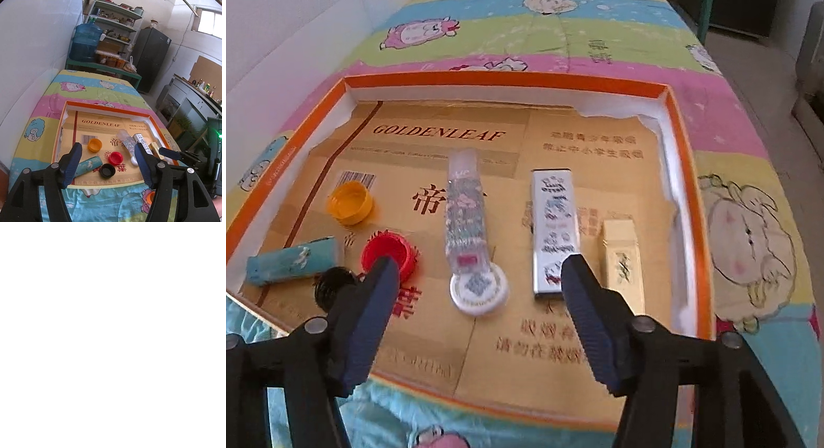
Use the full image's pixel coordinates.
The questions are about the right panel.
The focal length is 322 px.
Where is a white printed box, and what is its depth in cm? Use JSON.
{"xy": [553, 228], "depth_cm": 17.1}
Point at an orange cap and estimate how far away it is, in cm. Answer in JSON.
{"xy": [351, 202], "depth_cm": 21.2}
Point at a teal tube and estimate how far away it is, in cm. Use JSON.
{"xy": [295, 260], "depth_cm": 18.1}
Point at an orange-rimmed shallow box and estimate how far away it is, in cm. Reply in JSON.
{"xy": [507, 81], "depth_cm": 25.7}
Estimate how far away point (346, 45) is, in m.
0.437
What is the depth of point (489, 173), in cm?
21.8
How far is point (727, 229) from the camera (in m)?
0.165
